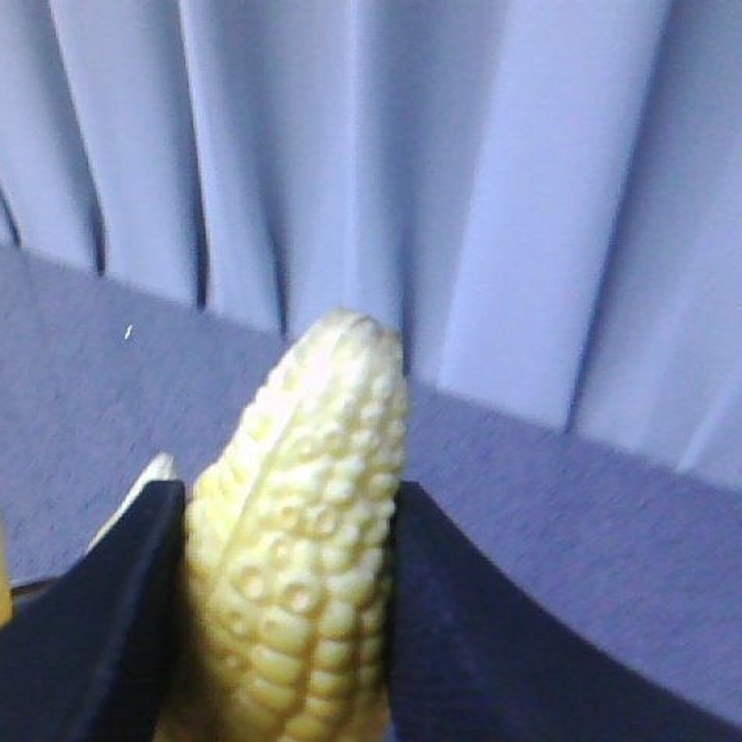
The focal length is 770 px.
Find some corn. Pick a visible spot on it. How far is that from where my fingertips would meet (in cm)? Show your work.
Where the fingertips would meet: at (284, 540), depth ≈ 12.0 cm
Corn: at (288, 583), depth ≈ 8.7 cm
Forward = object depth - fingertip depth = 8.7 - 12.0 = -3.3 cm
Right of the fingertips ≈ 0.0 cm
Down from the fingertips ≈ -0.4 cm
Total distance = √(forward² + right² + down²) = √((-3.3)² + 0.0² + (-0.4)²) = 3.3 cm
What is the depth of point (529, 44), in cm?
42.3
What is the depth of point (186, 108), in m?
0.612
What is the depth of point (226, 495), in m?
0.098
